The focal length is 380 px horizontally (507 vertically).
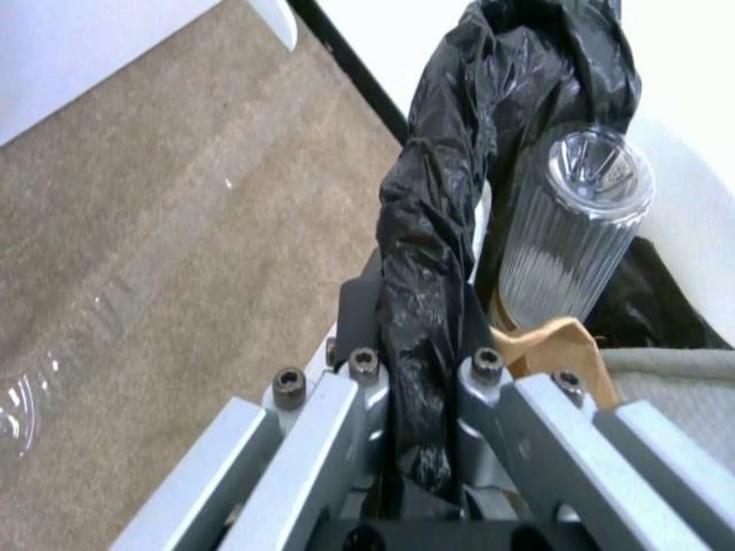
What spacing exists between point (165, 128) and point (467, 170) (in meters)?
0.606

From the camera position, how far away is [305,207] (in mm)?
719

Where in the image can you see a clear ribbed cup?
[574,230]

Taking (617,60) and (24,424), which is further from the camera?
(24,424)

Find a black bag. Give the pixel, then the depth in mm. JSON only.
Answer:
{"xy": [429, 230], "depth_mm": 111}

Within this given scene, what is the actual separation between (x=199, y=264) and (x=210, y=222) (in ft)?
0.197

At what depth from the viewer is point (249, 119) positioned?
70.6cm

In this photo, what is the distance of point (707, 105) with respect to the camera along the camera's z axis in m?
0.733

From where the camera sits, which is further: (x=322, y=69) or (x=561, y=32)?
(x=322, y=69)

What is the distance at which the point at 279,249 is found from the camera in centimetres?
65.2

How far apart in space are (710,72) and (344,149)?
2.376ft

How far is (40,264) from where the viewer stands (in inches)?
17.20

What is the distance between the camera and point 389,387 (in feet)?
0.319

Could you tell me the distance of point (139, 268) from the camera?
0.502 metres

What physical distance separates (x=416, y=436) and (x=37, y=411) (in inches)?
18.97

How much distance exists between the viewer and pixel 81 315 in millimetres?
446

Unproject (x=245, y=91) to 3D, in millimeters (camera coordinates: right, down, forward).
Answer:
(-235, -267, 719)

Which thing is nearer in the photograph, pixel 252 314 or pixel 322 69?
pixel 252 314

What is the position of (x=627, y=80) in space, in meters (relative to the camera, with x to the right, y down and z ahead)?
(0.108, -0.060, 0.152)
